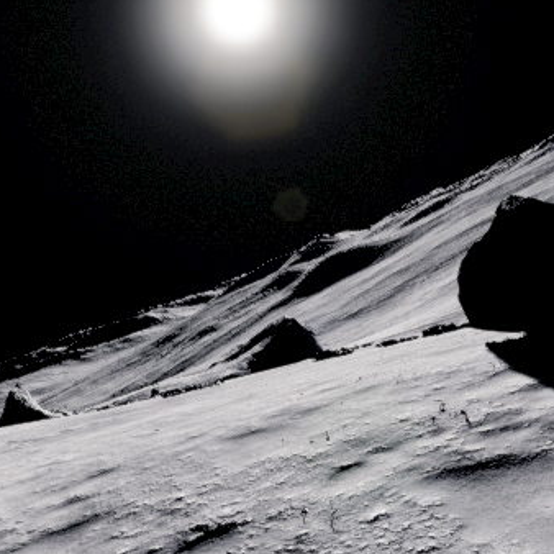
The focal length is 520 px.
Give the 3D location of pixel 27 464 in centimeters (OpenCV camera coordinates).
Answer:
(-515, 392, 1140)

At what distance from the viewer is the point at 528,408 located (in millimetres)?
4955

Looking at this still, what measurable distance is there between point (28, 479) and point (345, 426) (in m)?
6.14

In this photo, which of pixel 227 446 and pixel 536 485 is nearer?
pixel 536 485

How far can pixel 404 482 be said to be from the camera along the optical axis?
167 inches

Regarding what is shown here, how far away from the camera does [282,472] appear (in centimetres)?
543

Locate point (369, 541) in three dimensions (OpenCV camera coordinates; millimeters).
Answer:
(636, 1786, 3562)

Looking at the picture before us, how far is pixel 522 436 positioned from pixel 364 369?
6028mm

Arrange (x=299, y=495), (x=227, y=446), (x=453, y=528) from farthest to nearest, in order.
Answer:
(x=227, y=446)
(x=299, y=495)
(x=453, y=528)

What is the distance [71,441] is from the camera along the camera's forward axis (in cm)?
1315

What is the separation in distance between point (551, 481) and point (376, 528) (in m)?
1.24

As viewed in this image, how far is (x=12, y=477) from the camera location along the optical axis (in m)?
10.2

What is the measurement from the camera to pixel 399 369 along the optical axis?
8937mm

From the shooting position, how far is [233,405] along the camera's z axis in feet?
35.5

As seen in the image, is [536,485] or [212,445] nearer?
[536,485]

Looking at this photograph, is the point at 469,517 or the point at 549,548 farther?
the point at 469,517

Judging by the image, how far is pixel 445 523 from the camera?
3463 mm

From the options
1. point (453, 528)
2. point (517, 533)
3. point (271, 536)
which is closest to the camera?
point (517, 533)

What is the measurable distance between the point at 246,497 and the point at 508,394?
296 centimetres

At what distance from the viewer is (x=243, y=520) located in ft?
14.9

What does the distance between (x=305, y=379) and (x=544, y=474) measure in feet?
26.7

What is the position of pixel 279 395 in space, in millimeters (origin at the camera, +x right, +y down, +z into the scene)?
(85, 2296, 10164)

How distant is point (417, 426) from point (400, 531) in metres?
2.05
